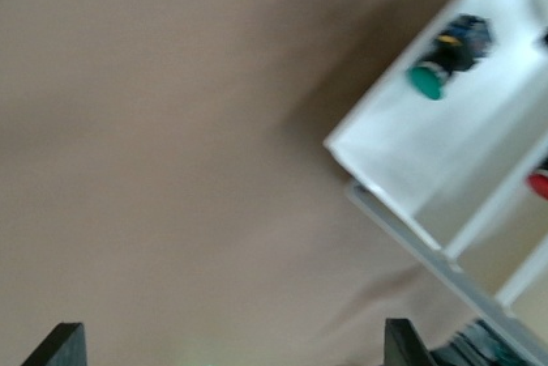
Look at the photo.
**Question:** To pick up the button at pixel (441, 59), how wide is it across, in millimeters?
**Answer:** 41 millimeters

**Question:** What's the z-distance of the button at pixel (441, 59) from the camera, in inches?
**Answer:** 18.0 inches

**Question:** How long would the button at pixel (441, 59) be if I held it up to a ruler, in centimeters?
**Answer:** 8.6 centimeters

